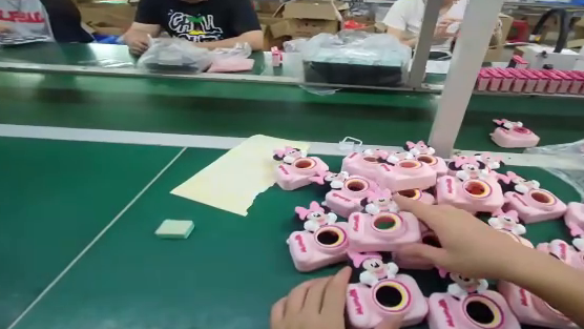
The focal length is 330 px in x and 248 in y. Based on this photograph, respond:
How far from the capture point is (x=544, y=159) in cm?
62.1

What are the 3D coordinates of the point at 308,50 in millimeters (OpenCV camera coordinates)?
(51, -496, 1017)

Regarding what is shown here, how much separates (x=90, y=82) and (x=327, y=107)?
1076 mm

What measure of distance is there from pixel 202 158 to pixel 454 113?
0.512m

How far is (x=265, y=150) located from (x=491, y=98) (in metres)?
0.837

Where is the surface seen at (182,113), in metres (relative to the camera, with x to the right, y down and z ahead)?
(-0.423, -0.275, 1.356)

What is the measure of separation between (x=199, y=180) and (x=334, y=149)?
268 mm

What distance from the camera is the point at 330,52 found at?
38.70 inches

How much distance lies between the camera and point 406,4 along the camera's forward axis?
4.374 feet

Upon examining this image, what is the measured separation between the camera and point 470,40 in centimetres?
43.8

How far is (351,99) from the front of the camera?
97.1cm

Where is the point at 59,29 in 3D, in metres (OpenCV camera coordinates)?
(-1.240, -0.970, 1.834)

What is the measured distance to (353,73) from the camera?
37.74 inches

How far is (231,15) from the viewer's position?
1.417 meters

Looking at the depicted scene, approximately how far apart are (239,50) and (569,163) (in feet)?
3.564

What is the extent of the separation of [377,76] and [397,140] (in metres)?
0.273

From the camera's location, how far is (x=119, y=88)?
4.640 feet

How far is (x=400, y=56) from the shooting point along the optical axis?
946 mm
